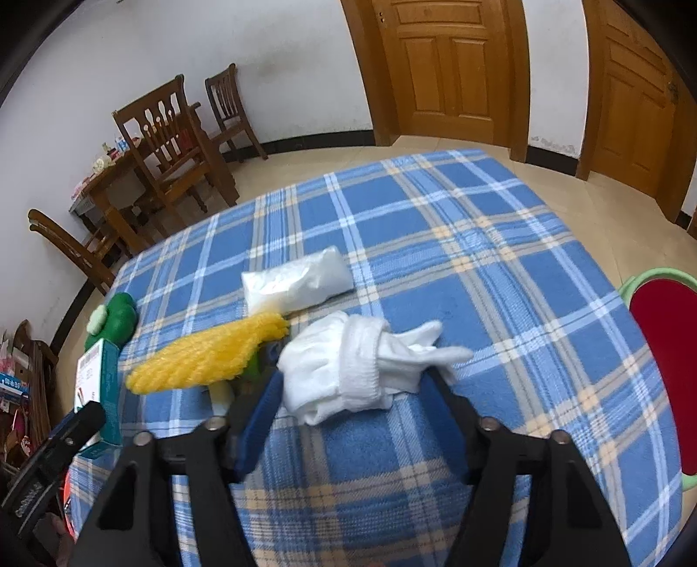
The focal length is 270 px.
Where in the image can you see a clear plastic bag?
(296, 283)

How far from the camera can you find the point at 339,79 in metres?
1.245

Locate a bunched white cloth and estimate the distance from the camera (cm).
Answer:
(349, 366), 10.8 cm

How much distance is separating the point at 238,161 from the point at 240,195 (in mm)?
799

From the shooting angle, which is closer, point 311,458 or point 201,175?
point 311,458

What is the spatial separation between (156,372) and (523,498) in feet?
0.608

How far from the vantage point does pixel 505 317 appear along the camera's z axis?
13.9cm

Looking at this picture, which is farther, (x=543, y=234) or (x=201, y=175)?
(x=201, y=175)

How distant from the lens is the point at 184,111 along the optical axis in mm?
866

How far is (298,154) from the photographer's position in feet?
5.868

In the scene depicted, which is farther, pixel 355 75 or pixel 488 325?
pixel 355 75

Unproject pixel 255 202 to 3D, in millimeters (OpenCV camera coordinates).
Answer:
(-111, -120, 289)

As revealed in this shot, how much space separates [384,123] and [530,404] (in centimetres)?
177.8

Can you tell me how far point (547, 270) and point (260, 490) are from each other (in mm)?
228

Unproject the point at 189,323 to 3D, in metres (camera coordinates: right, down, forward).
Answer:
(-0.136, 0.017, 0.198)

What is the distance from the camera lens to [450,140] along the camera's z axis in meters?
1.456

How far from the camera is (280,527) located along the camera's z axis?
9.9 cm

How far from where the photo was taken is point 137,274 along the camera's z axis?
28.2cm

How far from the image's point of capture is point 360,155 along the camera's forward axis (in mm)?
1537
